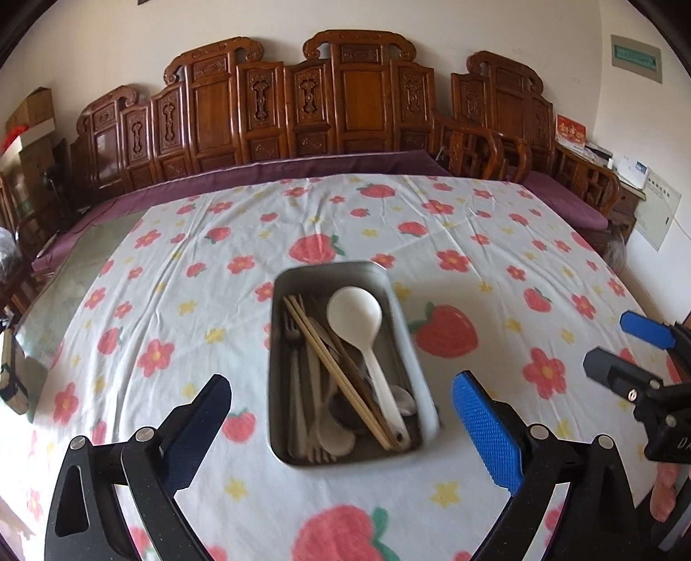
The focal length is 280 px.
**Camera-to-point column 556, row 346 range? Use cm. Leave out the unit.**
27.0

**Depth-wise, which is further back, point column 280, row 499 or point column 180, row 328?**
point column 180, row 328

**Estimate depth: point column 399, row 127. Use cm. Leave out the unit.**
113.9

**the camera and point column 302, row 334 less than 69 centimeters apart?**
Yes

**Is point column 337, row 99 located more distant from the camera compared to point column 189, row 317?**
Yes

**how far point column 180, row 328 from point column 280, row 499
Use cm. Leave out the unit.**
23.9

